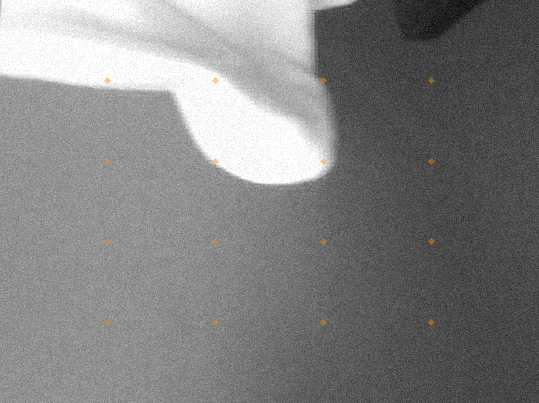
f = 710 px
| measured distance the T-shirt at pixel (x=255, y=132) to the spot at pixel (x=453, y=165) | 7 centimetres. |
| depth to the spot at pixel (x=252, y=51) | 24 centimetres. |
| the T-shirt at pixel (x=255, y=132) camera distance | 25 centimetres. |
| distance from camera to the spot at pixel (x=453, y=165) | 26 centimetres. |
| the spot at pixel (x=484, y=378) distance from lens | 29 centimetres. |
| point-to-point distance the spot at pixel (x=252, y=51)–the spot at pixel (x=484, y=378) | 16 centimetres. |
